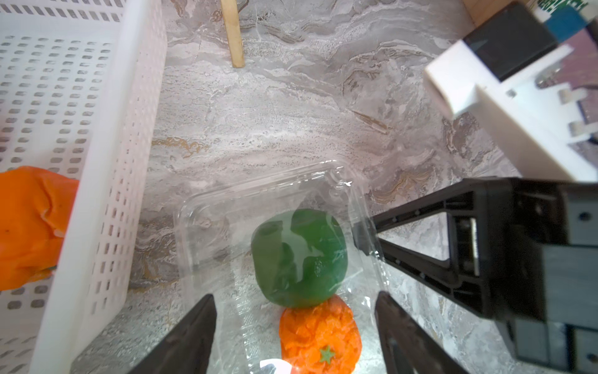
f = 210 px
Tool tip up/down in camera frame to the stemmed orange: down
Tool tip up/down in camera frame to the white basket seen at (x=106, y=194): up
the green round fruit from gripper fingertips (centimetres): 4
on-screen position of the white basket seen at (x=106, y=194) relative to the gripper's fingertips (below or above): above
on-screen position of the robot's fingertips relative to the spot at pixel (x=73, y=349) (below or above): above
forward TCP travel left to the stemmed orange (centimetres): 2
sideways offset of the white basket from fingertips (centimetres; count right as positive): -9
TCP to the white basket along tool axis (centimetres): 3
